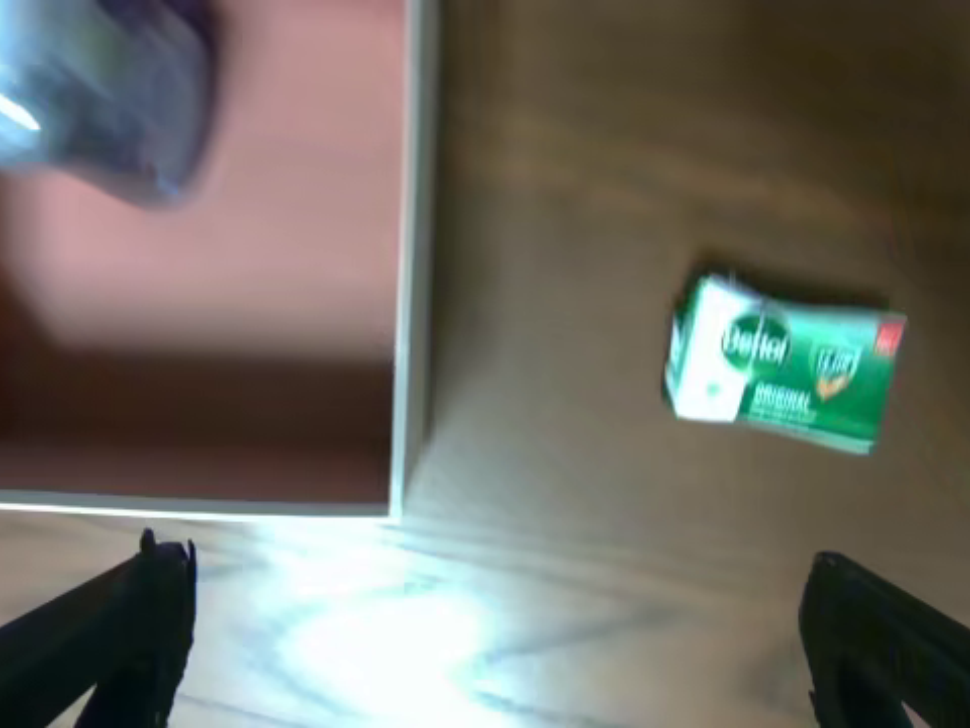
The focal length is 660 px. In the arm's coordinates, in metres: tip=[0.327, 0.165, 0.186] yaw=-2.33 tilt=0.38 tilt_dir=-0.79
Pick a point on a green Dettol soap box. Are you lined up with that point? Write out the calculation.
Green Dettol soap box: at (781, 365)
Spot straight below the gripper: (491, 416)
Error right in the image ≈ 0.115 m
Error up in the image ≈ 0.026 m
Image right, in the arm's axes = (cos(yaw), sin(yaw)) = (cos(-2.33), sin(-2.33)) = (-0.688, -0.725)
Image up, in the arm's axes = (-sin(yaw), cos(yaw)) = (0.725, -0.688)
Move = error right × image right + error up × image up = 0.115 × (-0.688, -0.725) + 0.026 × (0.725, -0.688) = (-0.060, -0.101) m
Goal = tip + move = (0.327, 0.165) + (-0.060, -0.101) = (0.267, 0.064) m
Distance to move = √((-0.060)² + (-0.101)²) = 0.117 m
Lined up (within 0.02 m)? 0.117 ≥ 0.02, so no
